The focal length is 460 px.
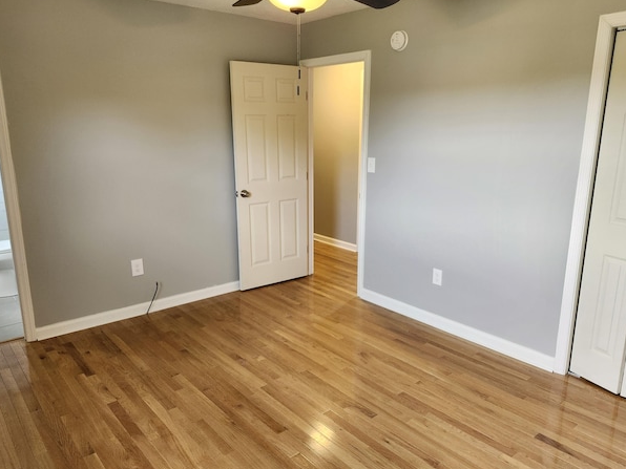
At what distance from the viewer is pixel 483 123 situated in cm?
291

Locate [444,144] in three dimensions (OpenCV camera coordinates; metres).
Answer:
(0.90, -0.62, 3.15)

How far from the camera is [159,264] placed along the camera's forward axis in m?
3.66

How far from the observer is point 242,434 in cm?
220

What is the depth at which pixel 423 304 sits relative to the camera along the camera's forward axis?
349 cm

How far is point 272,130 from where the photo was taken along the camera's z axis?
4003 mm

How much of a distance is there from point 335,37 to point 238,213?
5.47 ft

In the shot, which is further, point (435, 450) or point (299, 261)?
point (299, 261)

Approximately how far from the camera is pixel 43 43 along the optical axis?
114 inches

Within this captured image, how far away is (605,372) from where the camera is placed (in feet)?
8.37

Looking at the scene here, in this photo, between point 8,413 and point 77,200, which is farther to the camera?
point 77,200

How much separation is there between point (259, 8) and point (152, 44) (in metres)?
0.85

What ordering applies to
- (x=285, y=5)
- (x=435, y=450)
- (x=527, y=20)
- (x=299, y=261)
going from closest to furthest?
(x=285, y=5)
(x=435, y=450)
(x=527, y=20)
(x=299, y=261)

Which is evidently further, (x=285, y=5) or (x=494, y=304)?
(x=494, y=304)

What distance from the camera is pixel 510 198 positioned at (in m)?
2.84

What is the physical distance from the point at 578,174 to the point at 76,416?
2959 mm

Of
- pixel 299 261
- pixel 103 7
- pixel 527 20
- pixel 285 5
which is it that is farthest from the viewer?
pixel 299 261

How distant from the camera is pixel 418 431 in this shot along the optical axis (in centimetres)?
223

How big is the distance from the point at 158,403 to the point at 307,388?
32.2 inches

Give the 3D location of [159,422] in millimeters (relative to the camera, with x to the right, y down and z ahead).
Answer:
(-778, 950, 2287)

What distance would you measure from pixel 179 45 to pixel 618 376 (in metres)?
3.59

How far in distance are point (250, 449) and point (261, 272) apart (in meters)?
2.20

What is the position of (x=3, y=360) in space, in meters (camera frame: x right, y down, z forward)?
(-1.98, 0.81, 2.89)
